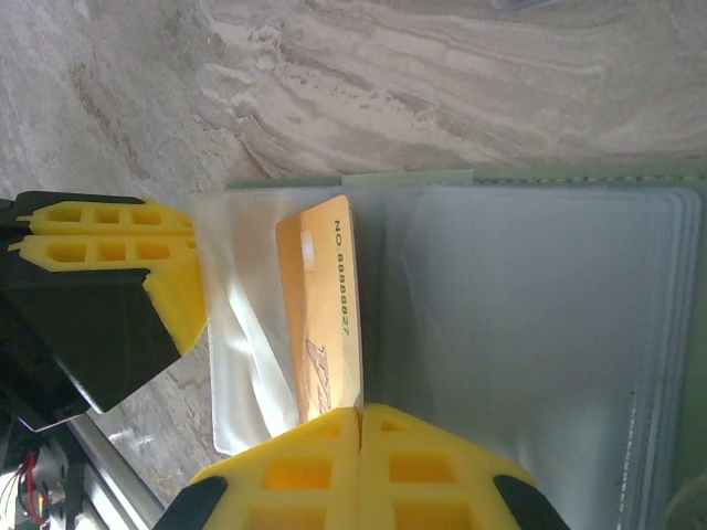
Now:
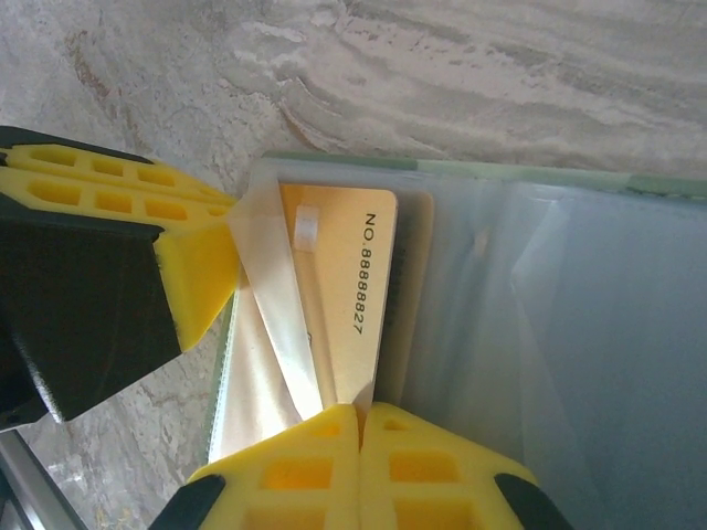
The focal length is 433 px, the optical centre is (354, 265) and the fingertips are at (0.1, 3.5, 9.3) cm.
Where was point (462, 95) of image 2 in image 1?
[371, 136]
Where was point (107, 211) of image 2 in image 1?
[107, 262]
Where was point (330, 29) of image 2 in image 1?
[271, 73]
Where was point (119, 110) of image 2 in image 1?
[121, 139]
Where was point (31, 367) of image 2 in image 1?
[72, 378]
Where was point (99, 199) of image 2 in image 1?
[101, 251]
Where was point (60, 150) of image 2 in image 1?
[69, 207]
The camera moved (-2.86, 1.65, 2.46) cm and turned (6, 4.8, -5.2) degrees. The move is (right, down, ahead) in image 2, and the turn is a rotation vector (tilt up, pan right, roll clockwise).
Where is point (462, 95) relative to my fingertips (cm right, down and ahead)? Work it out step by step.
Same point in image 1: (371, 136)
Lens distortion: small
Without the rotation = (371, 136) rotated by (-6, -4.8, 5.2) degrees = (344, 184)
Parallax in x = 344 - 462 = -118 px
Pixels from centre = 344 - 354 = -10 px
Depth = (focal length * move right - pixels from centre * move ahead) / parallax = (433 * (-2.86) - (-10) * 2.46) / (-118) = (-1238.38 - (-24.6)) / (-118) = -1213.78 / (-118) = 10.3 cm
Right of the camera = (x - centre x) * depth / focal length = (462 - 354) * 10.3 / 433 = 2.6 cm
Down from the camera = (y - centre y) * depth / focal length = (95 - 265) * 10.3 / 433 = -4.0 cm
From the fingertips = (right, down, depth) - fingertips = (2.6, -4.0, 10.3) - (0.1, 3.5, 9.3) = (2.5, -7.5, 1.0) cm
Would the fingertips close on that exact spot? no
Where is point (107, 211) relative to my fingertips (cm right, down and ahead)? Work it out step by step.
Same point in image 1: (107, 262)
Lens distortion: small
Without the rotation = (107, 262) rotated by (-6, -4.8, 5.2) degrees = (55, 283)
Parallax in y = 283 - 211 = 72 px
Pixels from centre = 283 - 265 = 18 px
Depth = (focal length * move down - pixels from centre * move ahead) / parallax = (433 * 1.65 - 18 * 2.46) / 72 = (714.45 - 44.28) / 72 = 670.17 / 72 = 9.3 cm
Right of the camera = (x - centre x) * depth / focal length = (107 - 354) * 9.3 / 433 = -5.3 cm
Down from the camera = (y - centre y) * depth / focal length = (211 - 265) * 9.3 / 433 = -1.2 cm
From the fingertips = (right, down, depth) - fingertips = (-5.3, -1.2, 9.3) - (0.1, 3.5, 9.3) = (-5.4, -4.7, 0.0) cm
Would the fingertips close on that exact spot? no
